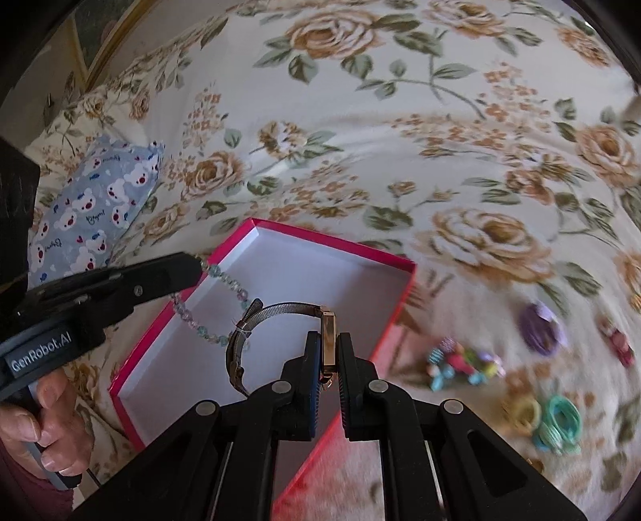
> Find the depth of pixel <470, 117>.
0.305 metres
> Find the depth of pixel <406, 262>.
0.213 metres
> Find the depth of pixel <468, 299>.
0.193 metres
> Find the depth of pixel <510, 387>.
0.135 metres
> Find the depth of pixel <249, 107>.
0.400 metres
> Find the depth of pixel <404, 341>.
0.192 metres
